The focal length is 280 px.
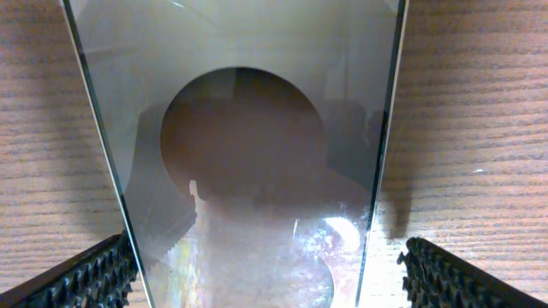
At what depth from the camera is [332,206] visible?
8.8 cm

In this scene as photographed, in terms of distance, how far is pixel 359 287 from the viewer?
0.344 feet

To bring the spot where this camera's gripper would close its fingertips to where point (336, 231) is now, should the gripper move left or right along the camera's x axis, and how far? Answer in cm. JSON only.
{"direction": "right", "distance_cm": 2.1}

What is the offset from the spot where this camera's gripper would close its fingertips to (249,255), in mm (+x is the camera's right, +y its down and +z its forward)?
(-8, 1, 0)

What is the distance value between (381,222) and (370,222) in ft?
0.035

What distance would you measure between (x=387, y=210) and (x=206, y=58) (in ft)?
0.253

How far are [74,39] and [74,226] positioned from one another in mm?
66

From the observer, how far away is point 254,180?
8.4 cm

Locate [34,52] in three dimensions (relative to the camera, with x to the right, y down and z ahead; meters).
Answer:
(-0.066, -0.028, 0.075)

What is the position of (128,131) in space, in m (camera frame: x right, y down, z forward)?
(-0.041, -0.006, 0.076)

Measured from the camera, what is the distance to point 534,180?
0.095 m

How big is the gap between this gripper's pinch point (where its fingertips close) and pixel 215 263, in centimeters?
2.1

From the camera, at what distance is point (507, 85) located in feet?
0.266

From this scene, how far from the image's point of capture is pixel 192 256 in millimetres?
95

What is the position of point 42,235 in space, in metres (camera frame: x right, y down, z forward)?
(-0.084, 0.029, 0.099)

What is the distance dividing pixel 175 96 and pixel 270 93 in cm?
2.5

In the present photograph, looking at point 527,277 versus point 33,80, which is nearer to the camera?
point 33,80

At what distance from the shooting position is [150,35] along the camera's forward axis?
0.219 feet

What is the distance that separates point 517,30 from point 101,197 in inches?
5.33

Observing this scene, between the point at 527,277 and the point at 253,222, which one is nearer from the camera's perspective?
the point at 253,222

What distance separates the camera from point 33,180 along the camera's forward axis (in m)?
0.091

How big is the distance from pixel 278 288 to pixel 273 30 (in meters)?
0.087

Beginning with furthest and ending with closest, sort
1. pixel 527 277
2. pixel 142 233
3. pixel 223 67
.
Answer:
pixel 527 277, pixel 142 233, pixel 223 67

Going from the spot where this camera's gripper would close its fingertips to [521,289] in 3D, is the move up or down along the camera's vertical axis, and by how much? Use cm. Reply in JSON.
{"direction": "down", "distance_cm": 2.3}

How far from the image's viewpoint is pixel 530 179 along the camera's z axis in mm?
94

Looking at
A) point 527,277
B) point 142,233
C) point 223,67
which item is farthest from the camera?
point 527,277

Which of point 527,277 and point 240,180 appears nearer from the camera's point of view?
point 240,180
